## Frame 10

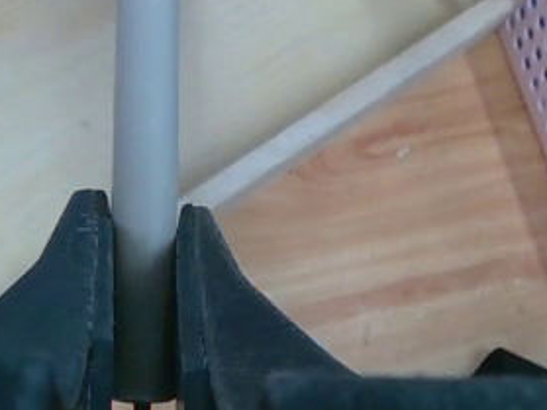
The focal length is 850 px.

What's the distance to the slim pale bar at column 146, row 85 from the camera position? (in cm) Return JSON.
{"estimate_cm": 12.5}
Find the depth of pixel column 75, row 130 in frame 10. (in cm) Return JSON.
{"estimate_cm": 50.8}
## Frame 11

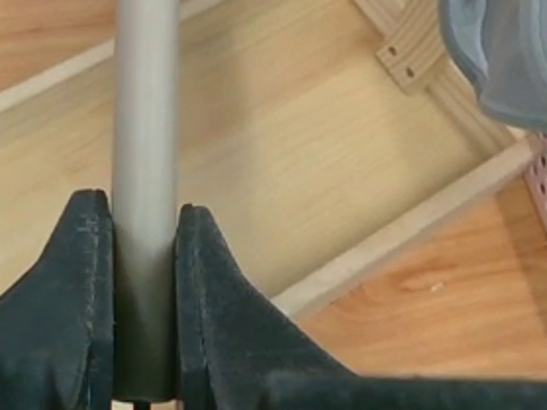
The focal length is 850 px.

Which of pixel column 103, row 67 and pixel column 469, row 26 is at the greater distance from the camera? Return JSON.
{"estimate": "pixel column 103, row 67"}
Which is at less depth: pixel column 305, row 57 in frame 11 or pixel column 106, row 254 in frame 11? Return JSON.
{"estimate": "pixel column 106, row 254 in frame 11"}
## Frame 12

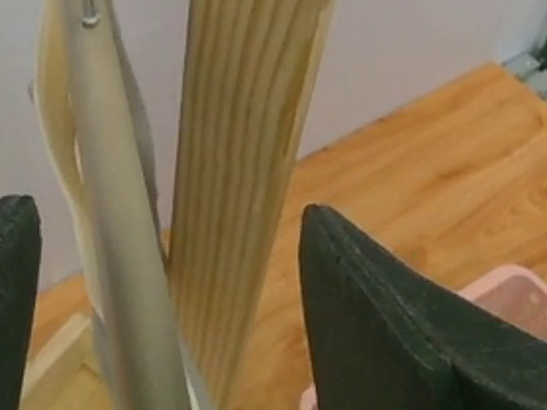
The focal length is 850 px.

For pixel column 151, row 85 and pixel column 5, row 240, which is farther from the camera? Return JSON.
{"estimate": "pixel column 151, row 85"}
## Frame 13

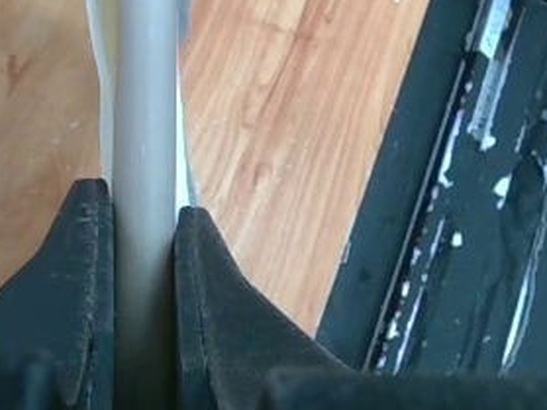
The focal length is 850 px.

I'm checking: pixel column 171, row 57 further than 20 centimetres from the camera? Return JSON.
{"estimate": false}
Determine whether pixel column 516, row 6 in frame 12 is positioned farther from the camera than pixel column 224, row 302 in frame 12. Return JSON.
{"estimate": true}
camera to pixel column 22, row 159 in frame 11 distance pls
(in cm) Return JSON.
{"estimate_cm": 60.5}
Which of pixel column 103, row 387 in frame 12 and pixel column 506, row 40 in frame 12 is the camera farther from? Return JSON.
{"estimate": "pixel column 506, row 40 in frame 12"}
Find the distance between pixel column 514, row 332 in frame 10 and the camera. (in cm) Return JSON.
{"estimate_cm": 55.1}
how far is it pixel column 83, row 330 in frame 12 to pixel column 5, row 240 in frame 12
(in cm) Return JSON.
{"estimate_cm": 51.7}
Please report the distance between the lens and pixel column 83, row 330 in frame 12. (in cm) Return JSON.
{"estimate_cm": 62.5}
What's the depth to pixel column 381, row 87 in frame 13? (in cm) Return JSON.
{"estimate_cm": 49.8}
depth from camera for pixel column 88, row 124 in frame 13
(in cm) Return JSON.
{"estimate_cm": 44.8}
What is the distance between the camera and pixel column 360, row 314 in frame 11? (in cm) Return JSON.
{"estimate_cm": 61.4}
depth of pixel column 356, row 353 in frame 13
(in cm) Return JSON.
{"estimate_cm": 46.4}
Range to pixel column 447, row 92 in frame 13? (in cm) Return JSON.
{"estimate_cm": 51.4}
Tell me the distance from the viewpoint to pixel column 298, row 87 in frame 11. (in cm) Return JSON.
{"estimate_cm": 66.9}
